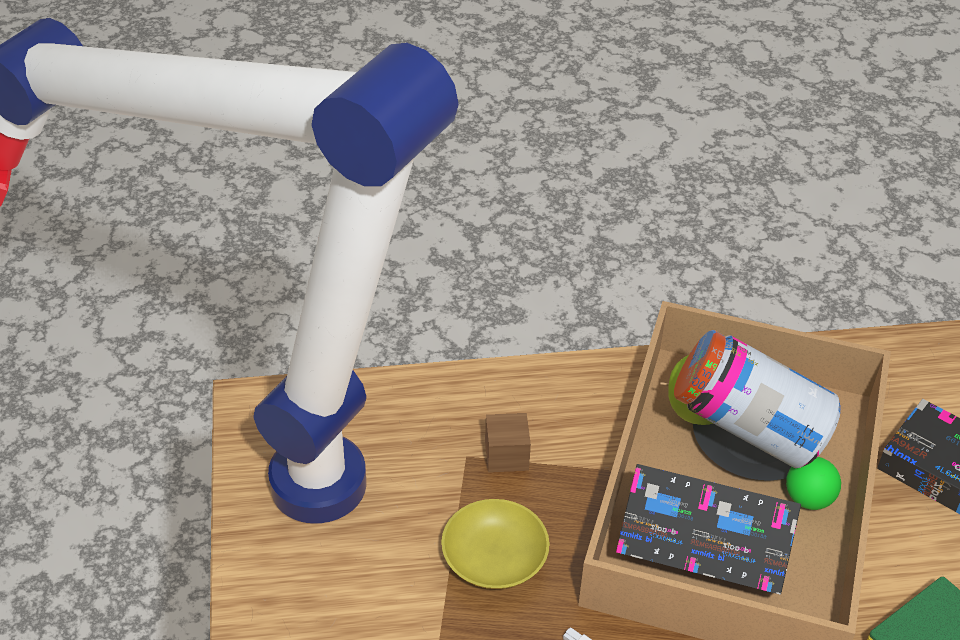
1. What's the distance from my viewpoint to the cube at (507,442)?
4.8 feet
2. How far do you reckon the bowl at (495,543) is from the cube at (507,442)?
0.4 feet
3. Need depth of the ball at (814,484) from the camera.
4.7 feet
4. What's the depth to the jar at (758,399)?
4.5 feet
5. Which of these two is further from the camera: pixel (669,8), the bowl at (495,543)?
pixel (669,8)
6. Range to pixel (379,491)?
4.8 feet
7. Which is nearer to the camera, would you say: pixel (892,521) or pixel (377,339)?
pixel (892,521)
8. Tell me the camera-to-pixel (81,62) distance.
4.3 feet
